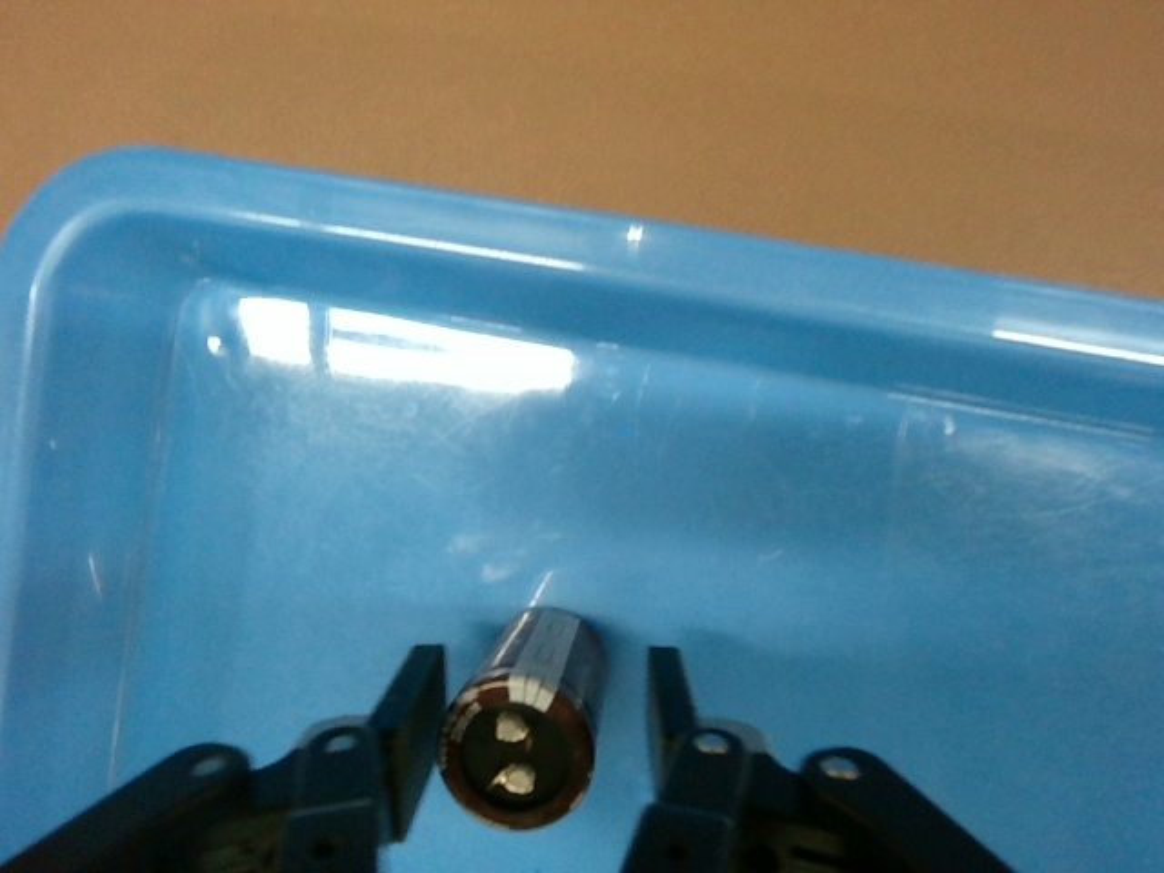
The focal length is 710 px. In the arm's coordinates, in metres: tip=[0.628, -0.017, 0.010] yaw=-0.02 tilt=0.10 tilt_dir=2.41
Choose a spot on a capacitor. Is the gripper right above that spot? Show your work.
Capacitor: pixel (530, 721)
Going straight down, the gripper lands at: (543, 710)
Gap right in the picture ~ 0.003 m
Gap up in the picture ~ 0.013 m
Picture right, in the arm's axes = (cos(yaw), sin(yaw)) = (cos(-0.02), sin(-0.02)) = (1.000, -0.020)
Picture up, in the arm's axes = (-sin(yaw), cos(yaw)) = (0.020, 1.000)
Move = gap right * picture right + gap up * picture up = 0.003 * (1.000, -0.020) + 0.013 * (0.020, 1.000) = (0.003, 0.013) m
Target = tip + move = (0.628, -0.017) + (0.003, 0.013) = (0.631, -0.004) m
Length of the move = sqrt(0.003**2 + 0.013**2) = 0.013 m
Lined up (within 0.02 m)? 0.013 < 0.02, so yes
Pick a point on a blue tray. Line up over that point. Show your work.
Blue tray: pixel (728, 457)
Going straight down, the gripper lands at: (543, 710)
Gap right in the picture ~ 0.045 m
Gap up in the picture ~ 0.058 m
Picture right, in the arm's axes = (cos(yaw), sin(yaw)) = (cos(-0.02), sin(-0.02)) = (1.000, -0.020)
Picture up, in the arm's axes = (-sin(yaw), cos(yaw)) = (0.020, 1.000)
Move = gap right * picture right + gap up * picture up = 0.045 * (1.000, -0.020) + 0.058 * (0.020, 1.000) = (0.046, 0.057) m
Target = tip + move = (0.628, -0.017) + (0.046, 0.057) = (0.674, 0.040) m
Length of the move = sqrt(0.046**2 + 0.057**2) = 0.073 m
Lined up already (within 0.02 m)? 0.073 >= 0.02, so no
